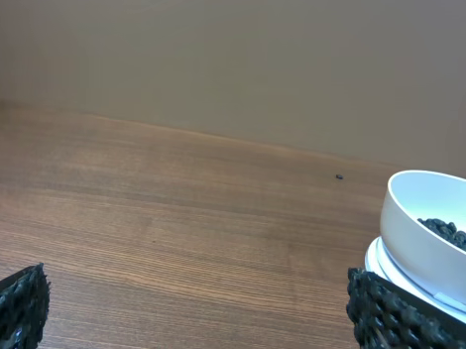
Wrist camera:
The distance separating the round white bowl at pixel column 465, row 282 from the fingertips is 25.2 cm.
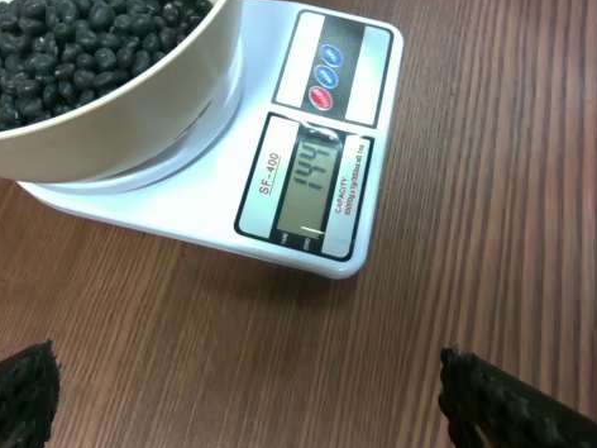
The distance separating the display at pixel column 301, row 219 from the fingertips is 10.7 cm.
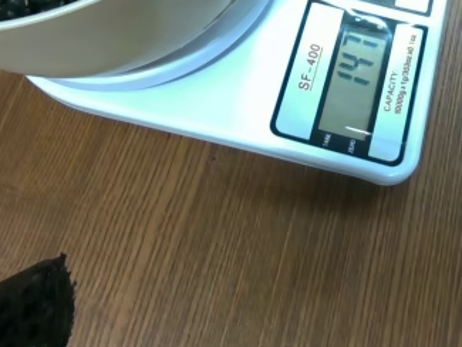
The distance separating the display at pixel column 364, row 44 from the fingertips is 13.3 cm.
